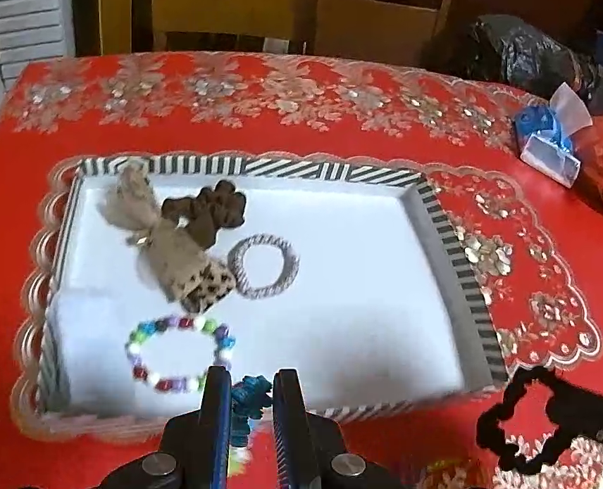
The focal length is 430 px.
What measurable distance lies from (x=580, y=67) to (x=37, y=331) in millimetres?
1293

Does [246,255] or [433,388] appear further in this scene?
[246,255]

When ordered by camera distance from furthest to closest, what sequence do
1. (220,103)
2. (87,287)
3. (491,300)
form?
(220,103) > (491,300) > (87,287)

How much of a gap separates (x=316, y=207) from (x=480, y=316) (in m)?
0.178

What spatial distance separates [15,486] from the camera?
0.196m

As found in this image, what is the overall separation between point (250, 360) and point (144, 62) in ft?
1.464

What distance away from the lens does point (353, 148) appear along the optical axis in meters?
0.492

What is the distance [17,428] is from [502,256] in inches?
18.62

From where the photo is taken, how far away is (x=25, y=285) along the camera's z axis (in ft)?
0.947

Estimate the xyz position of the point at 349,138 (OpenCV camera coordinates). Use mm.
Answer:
(59, -127, 506)

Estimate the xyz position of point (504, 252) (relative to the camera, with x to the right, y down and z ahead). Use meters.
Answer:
(0.224, 0.006, 0.444)

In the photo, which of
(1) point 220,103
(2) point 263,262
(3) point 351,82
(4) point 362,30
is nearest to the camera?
(2) point 263,262

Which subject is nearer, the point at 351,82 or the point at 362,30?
the point at 351,82

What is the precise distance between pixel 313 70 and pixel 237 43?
1.662 ft

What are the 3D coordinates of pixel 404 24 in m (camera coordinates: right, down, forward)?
(0.270, -0.551, 0.972)

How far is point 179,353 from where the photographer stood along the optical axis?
28.5 cm

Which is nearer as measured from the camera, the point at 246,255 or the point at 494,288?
the point at 246,255

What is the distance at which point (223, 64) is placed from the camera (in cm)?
56.2

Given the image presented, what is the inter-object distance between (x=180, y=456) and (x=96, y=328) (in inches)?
7.63

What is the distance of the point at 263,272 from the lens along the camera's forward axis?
34.6 cm

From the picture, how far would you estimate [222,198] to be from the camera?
1.170ft

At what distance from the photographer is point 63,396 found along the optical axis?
0.708 feet

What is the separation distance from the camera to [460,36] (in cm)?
98.7
